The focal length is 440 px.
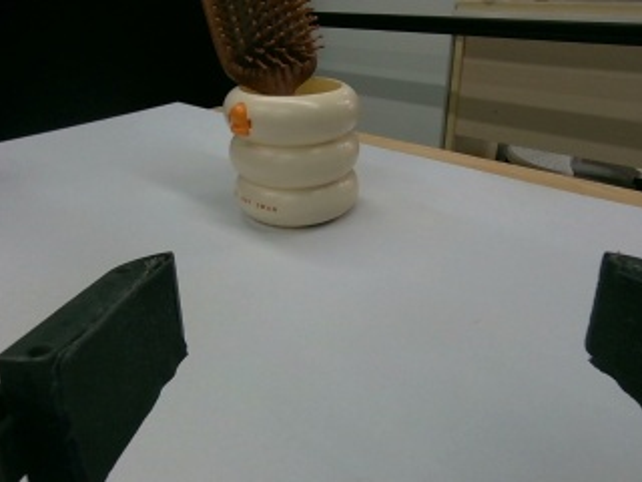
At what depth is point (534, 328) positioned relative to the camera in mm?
237

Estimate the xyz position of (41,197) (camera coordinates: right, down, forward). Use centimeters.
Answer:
(-25.3, -3.9, 40.7)

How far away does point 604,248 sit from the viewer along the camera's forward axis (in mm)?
304

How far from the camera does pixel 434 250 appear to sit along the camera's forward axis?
0.311m

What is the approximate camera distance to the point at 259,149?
314 millimetres

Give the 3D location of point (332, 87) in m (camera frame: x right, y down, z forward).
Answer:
(0.009, -0.120, 0.342)

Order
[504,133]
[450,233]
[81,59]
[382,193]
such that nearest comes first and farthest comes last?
1. [450,233]
2. [382,193]
3. [81,59]
4. [504,133]

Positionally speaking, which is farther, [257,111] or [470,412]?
[257,111]

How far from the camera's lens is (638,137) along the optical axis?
1.180 metres

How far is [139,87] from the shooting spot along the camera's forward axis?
116.3cm

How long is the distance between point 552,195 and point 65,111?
3.544ft

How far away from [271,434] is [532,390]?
122mm

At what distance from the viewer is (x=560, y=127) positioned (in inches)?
51.23

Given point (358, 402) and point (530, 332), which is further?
point (530, 332)

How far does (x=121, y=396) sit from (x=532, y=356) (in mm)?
207

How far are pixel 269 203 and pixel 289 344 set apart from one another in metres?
0.129

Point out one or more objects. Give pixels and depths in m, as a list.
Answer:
- cream ribbed cup (293, 151): 0.313 m
- brown wooden hairbrush (259, 39): 0.321 m

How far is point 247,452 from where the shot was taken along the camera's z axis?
180 millimetres
